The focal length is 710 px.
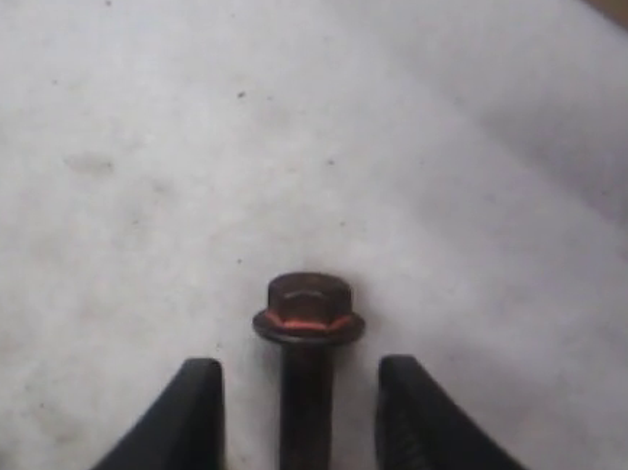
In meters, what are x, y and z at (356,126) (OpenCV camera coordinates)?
(0.008, -0.021, 0.135)

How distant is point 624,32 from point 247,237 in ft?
0.259

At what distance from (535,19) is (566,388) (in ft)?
0.226

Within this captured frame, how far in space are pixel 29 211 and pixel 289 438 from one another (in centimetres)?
6.8

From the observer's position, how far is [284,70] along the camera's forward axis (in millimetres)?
134

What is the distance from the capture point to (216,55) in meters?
0.135

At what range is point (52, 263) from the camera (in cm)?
14.1

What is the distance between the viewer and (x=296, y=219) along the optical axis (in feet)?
0.450

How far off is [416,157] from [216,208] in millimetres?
40

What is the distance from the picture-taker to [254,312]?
14.0cm

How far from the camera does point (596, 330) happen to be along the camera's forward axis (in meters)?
0.136

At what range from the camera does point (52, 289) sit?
0.465 feet

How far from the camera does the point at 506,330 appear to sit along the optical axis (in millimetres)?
137

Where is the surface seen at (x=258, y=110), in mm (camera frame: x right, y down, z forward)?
(-11, -24, 136)

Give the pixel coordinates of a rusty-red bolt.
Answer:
(308, 402)
